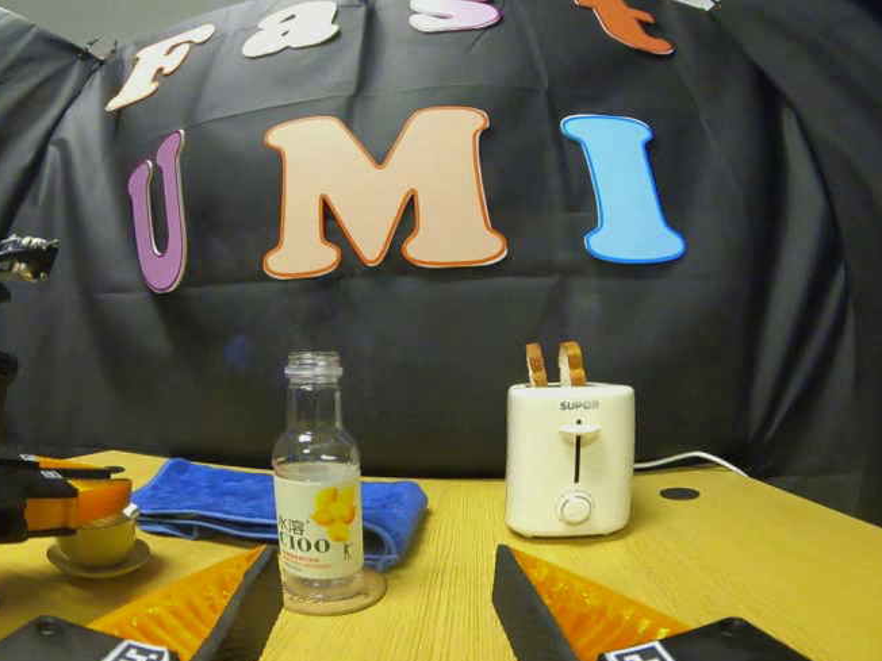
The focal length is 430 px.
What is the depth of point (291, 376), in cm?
29.7
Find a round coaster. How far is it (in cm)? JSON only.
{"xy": [363, 598], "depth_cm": 28.0}
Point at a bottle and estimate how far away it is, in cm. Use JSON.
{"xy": [315, 456], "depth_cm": 28.0}
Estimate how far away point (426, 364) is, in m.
0.629
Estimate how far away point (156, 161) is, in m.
0.666
